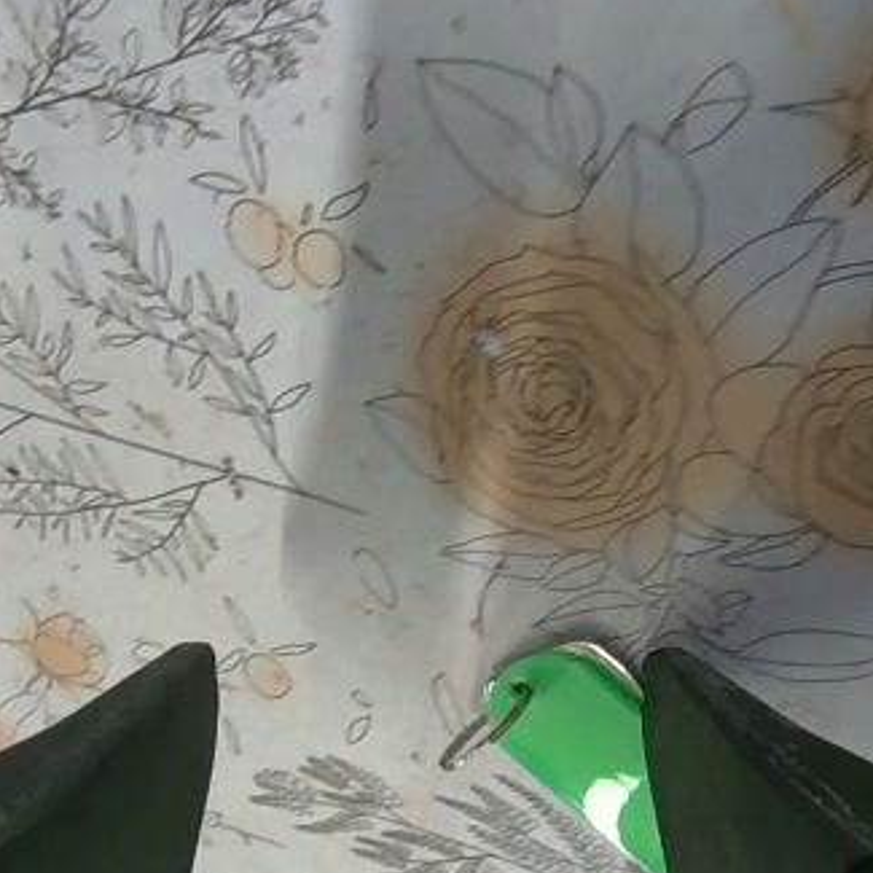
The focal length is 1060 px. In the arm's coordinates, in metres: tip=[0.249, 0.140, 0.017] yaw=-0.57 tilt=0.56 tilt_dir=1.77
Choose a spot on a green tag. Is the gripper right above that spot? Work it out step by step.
Green tag: pixel (576, 731)
Where the gripper would land: (468, 623)
Error right in the picture ~ 0.018 m
Error up in the picture ~ -0.013 m
Picture right, in the arm's axes = (cos(yaw), sin(yaw)) = (cos(-0.57), sin(-0.57)) = (0.842, -0.540)
Picture up, in the arm's axes = (-sin(yaw), cos(yaw)) = (0.540, 0.842)
Move = error right * picture right + error up * picture up = 0.018 * (0.842, -0.540) + (-0.013) * (0.540, 0.842) = (0.008, -0.021) m
New position = tip + move = (0.249, 0.140) + (0.008, -0.021) = (0.257, 0.119) m
Distance to move = sqrt(0.008**2 + (-0.021)**2) = 0.022 m
Lined up (within 0.02 m)? 0.022 >= 0.02, so no
